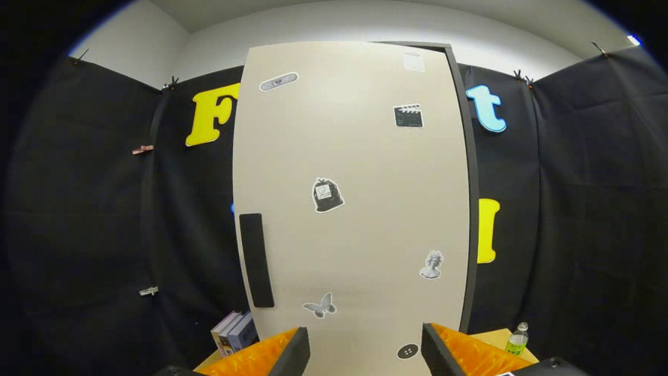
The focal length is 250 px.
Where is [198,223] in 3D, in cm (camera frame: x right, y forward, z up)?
(-50.7, 81.1, -12.9)

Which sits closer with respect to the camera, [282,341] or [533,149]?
[282,341]

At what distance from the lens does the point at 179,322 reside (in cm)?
66.0

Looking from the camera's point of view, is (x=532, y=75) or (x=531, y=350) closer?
(x=531, y=350)

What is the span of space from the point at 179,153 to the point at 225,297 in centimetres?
67.3

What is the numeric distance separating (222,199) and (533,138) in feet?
4.45

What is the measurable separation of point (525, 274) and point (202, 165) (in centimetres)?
147.9

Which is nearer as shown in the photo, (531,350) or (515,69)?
(531,350)

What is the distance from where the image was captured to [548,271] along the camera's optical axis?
2.303 ft

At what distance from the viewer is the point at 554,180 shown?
0.75 meters

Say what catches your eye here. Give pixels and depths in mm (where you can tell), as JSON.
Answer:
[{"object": "dark vertical handle", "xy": [256, 260]}, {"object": "small bottle", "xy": [517, 339], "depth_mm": 393}, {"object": "shoe cabinet", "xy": [357, 216]}]

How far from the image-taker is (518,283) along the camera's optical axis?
802 millimetres

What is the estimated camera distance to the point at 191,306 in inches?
27.68

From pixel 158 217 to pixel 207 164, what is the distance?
0.987 feet

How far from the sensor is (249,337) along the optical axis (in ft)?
1.64

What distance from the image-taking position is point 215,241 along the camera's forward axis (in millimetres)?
810

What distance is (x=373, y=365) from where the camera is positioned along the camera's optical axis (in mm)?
316

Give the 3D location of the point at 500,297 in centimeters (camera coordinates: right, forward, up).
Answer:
(74.3, 80.8, -53.7)
